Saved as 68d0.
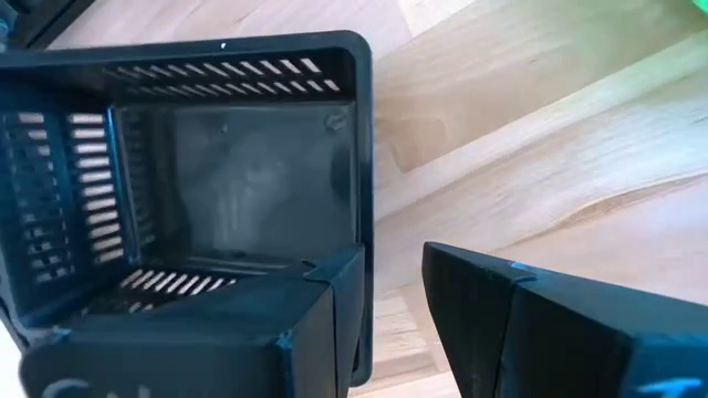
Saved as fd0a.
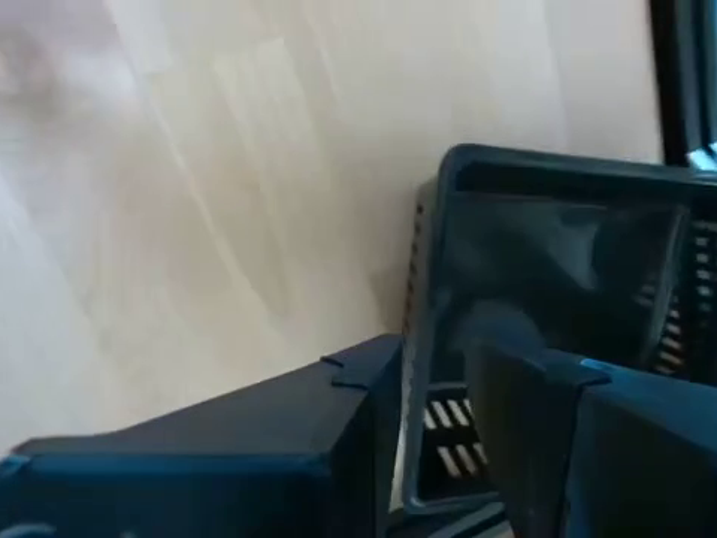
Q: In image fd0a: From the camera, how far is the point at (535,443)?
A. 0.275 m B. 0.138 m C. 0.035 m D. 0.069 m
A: D
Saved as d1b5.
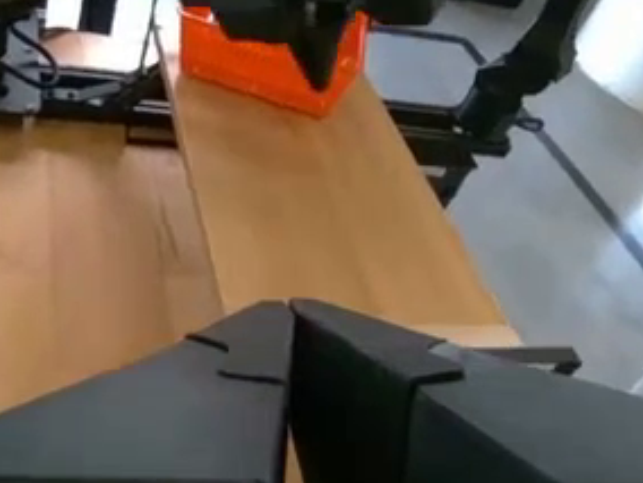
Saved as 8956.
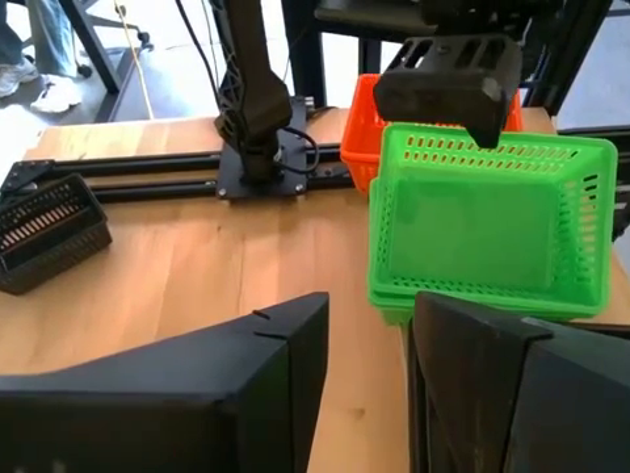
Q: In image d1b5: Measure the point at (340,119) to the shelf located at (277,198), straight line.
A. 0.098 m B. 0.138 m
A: B
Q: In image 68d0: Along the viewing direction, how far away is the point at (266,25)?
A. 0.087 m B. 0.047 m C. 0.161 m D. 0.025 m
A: C
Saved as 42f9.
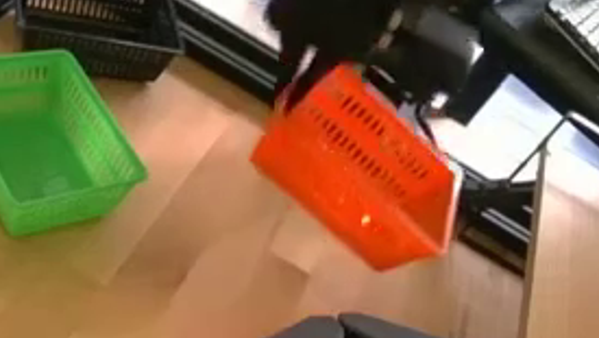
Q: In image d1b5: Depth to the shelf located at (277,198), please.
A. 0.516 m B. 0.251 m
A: A
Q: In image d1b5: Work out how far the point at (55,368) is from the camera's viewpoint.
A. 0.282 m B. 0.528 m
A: B
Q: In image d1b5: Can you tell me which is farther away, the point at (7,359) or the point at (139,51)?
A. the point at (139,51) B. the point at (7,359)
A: A
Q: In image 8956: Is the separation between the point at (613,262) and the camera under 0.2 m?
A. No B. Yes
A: A
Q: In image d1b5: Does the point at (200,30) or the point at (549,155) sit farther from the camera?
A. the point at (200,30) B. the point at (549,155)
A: B
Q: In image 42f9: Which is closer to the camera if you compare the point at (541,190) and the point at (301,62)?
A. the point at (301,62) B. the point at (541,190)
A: A
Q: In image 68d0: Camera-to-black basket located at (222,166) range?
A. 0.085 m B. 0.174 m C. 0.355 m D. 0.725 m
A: B
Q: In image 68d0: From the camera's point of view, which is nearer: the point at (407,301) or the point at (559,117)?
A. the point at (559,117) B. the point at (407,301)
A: A
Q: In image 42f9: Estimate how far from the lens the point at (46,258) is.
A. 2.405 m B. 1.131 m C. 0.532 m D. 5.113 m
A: C
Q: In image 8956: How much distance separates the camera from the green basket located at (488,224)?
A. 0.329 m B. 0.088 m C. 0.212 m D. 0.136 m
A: A
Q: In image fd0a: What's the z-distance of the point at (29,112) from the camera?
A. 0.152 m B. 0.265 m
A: A
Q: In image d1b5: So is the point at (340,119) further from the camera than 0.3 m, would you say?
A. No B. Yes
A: B
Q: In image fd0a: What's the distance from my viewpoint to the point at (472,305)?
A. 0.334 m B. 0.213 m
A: B
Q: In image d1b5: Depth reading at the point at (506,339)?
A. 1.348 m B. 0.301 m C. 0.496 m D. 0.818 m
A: C
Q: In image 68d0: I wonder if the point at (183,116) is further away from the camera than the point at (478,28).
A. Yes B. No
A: A
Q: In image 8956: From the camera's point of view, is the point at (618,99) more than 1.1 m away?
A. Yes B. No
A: A
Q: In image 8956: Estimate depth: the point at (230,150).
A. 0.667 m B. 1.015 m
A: A
